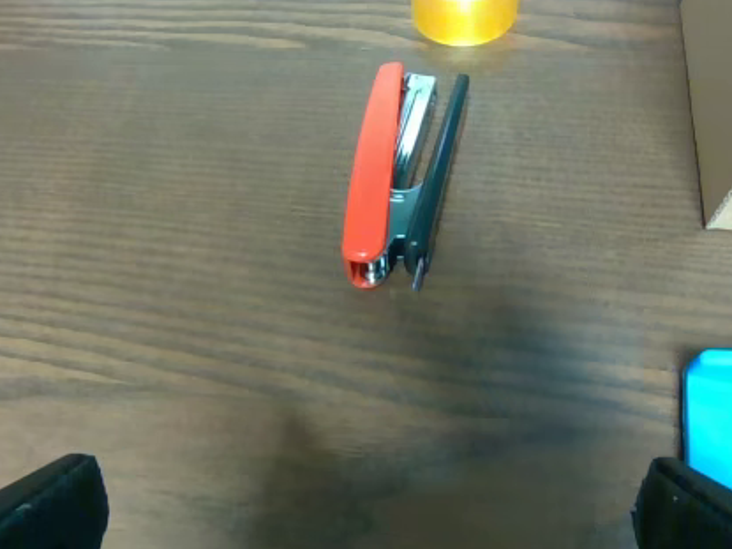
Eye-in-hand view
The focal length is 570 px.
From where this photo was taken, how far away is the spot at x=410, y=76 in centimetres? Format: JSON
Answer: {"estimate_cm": 24.4}
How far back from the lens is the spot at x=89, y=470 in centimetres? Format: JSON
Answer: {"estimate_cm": 9.6}
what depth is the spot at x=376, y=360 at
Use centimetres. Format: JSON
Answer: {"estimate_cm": 19.8}
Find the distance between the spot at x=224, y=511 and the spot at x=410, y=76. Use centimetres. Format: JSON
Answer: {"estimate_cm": 18.2}
